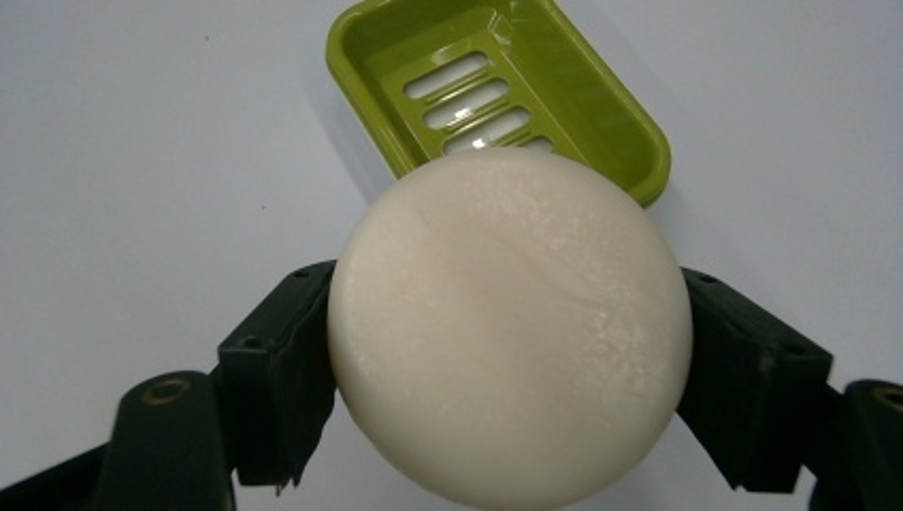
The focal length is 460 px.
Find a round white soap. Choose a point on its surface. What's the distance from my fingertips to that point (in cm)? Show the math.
Where the fingertips would meet: at (487, 290), depth ≈ 11.2 cm
Round white soap: at (512, 335), depth ≈ 7.1 cm
Forward = object depth − fingertip depth = 7.1 − 11.2 = -4.1 cm
Right of the fingertips ≈ 0.1 cm
Down from the fingertips ≈ 0.4 cm
Total distance = √(forward² + right² + down²) = √((-4.1)² + 0.1² + 0.4²) = 4.1 cm
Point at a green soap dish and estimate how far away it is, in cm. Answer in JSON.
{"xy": [465, 73], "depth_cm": 20.6}
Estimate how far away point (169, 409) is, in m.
0.059
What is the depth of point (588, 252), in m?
0.074
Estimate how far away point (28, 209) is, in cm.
19.8
